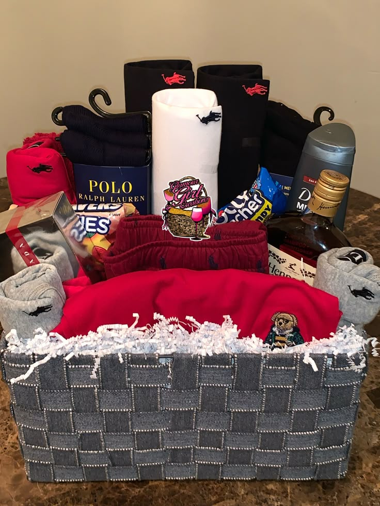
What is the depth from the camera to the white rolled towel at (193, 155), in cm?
67.7
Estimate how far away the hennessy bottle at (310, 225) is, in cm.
65.5
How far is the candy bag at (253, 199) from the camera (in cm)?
74.2
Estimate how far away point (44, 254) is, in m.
0.586
